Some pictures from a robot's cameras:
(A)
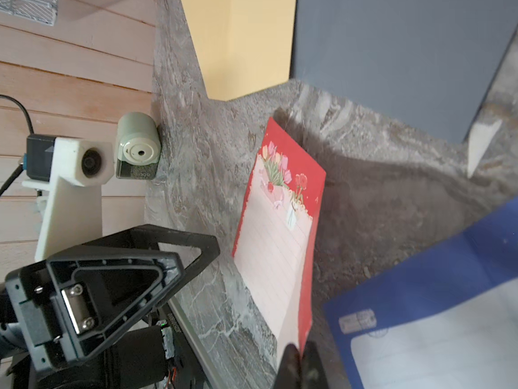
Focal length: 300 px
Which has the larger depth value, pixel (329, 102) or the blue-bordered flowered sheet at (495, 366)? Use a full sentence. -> Comparing pixel (329, 102) with the blue-bordered flowered sheet at (495, 366), the object at greater depth is pixel (329, 102).
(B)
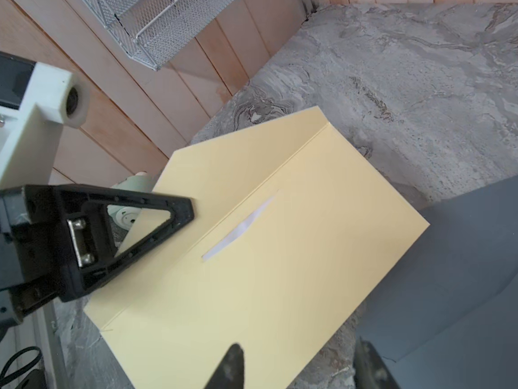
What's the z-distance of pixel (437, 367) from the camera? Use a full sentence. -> The estimated depth of pixel (437, 367) from the camera is 8.1 inches.
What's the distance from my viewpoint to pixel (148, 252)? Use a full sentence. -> Seen from the camera, pixel (148, 252) lies at a depth of 8.9 inches.
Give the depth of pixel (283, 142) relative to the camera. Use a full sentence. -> Measured from the camera, pixel (283, 142) is 9.3 inches away.
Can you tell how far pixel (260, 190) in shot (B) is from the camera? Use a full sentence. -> The distance between the lens and pixel (260, 190) in shot (B) is 9.1 inches.
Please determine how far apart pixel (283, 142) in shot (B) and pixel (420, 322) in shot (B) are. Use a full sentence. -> A string stretched from pixel (283, 142) in shot (B) to pixel (420, 322) in shot (B) would measure 6.8 inches.
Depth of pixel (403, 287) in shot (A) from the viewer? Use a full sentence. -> The distance between the lens and pixel (403, 287) in shot (A) is 4.8 inches.
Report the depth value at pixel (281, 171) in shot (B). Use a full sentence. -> The camera is separated from pixel (281, 171) in shot (B) by 9.2 inches.
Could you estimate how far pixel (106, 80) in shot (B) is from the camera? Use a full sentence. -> The range from the camera to pixel (106, 80) in shot (B) is 21.4 inches.
